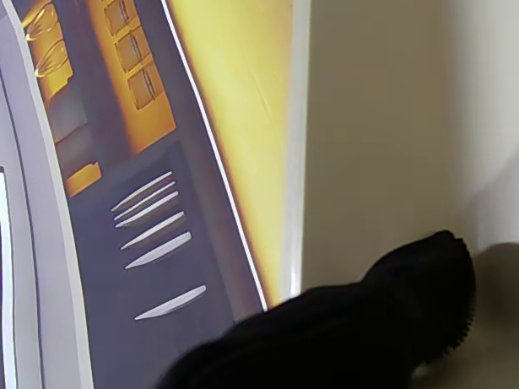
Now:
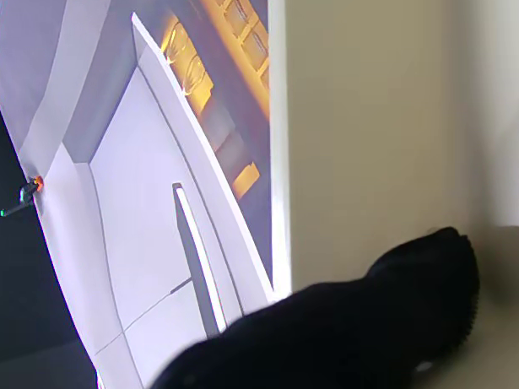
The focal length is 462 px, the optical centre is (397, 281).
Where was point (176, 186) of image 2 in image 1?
out of view
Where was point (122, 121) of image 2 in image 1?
out of view
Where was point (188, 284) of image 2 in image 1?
out of view
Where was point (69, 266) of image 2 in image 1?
out of view
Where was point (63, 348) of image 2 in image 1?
out of view
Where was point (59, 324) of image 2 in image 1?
out of view
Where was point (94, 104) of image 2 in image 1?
out of view
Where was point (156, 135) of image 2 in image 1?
out of view
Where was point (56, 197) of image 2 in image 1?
out of view
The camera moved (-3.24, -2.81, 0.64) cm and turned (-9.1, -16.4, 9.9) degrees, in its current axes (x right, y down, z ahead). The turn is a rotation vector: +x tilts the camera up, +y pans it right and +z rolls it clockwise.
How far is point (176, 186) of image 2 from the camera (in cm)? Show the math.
Same point in image 1: out of view, so can't triangulate
Estimated depth ≈ 74.6 cm
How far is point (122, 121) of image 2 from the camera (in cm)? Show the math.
Same point in image 1: out of view, so can't triangulate
Estimated depth ≈ 74.8 cm
